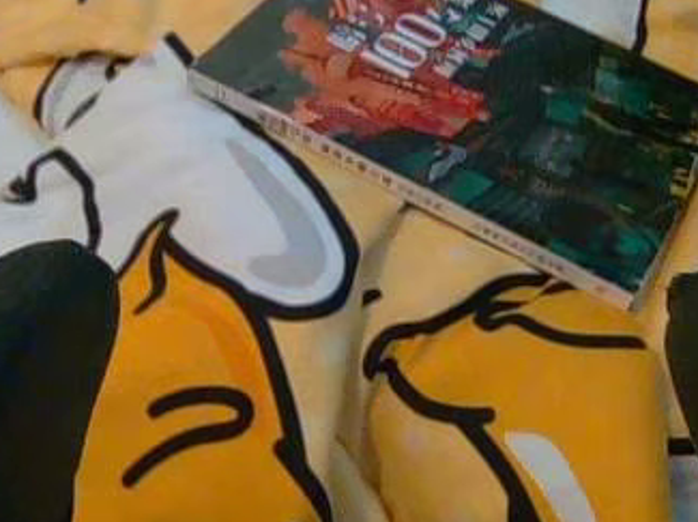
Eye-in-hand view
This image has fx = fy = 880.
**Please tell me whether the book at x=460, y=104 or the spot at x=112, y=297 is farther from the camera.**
The book at x=460, y=104

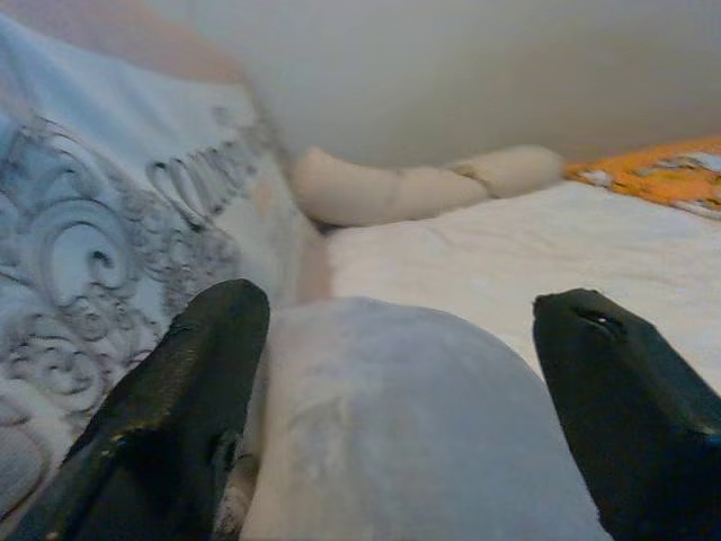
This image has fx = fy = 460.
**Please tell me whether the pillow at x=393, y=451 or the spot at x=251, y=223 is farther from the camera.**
The spot at x=251, y=223

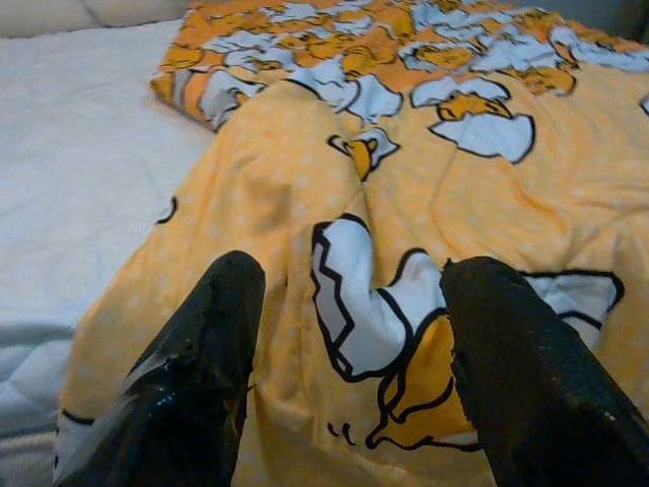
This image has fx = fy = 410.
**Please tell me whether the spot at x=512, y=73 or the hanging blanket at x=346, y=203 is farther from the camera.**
The spot at x=512, y=73

